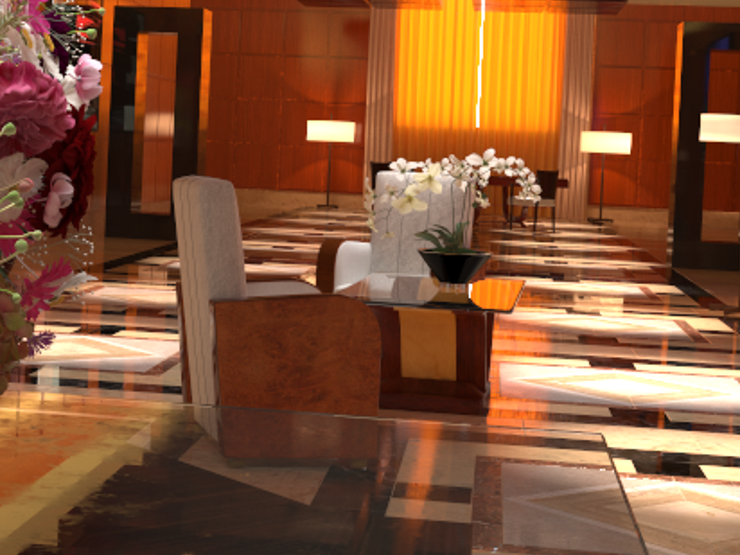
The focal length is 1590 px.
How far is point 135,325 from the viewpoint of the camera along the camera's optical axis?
9.16 metres

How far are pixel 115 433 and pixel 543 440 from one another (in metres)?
0.52

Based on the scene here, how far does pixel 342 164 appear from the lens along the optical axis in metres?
28.3

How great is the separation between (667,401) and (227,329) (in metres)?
2.92

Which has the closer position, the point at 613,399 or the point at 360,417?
the point at 360,417

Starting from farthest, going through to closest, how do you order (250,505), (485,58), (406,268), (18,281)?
(485,58), (18,281), (406,268), (250,505)

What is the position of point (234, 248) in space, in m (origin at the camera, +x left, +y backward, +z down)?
(0.45, -5.24, -0.09)

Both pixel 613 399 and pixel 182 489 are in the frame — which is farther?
pixel 613 399

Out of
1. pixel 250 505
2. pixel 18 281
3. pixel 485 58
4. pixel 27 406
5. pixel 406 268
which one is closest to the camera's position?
pixel 250 505

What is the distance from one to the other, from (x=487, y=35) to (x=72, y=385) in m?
21.7

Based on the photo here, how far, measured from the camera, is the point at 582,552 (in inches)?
56.6

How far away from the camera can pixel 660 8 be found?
1090 inches

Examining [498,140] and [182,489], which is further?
[498,140]

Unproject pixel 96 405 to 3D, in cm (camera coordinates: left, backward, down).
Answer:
(35, -204, 16)

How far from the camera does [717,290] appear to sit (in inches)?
551

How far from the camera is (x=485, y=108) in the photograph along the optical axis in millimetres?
28007

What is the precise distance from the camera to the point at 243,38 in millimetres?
28276

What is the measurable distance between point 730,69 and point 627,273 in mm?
13323

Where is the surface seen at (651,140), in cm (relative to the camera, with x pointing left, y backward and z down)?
(-480, -2787, -236)

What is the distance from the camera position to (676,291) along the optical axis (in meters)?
13.6

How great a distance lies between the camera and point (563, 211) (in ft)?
91.6

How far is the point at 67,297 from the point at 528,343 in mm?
3182

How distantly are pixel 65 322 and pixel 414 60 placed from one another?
63.7ft
